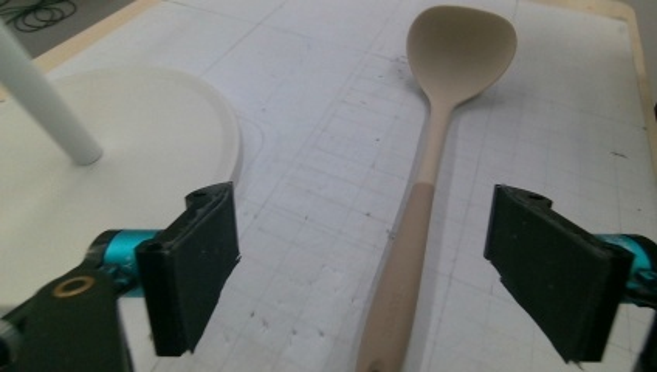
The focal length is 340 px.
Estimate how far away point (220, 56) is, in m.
0.33
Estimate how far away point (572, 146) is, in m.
0.27
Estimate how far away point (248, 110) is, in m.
0.28
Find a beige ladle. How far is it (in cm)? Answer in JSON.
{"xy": [462, 42], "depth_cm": 28.0}
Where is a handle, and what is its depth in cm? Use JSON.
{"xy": [389, 326], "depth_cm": 16.7}
